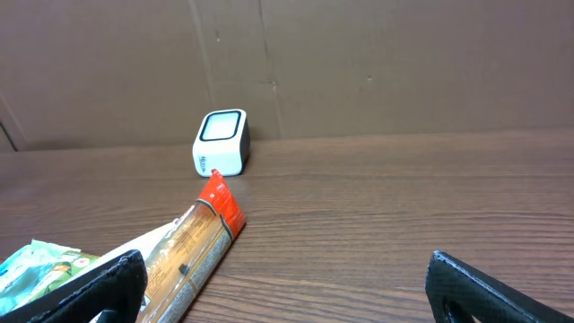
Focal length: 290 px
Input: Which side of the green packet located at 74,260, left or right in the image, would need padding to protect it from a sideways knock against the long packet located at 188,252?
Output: right
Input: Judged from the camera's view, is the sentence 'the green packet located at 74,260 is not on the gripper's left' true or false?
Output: false
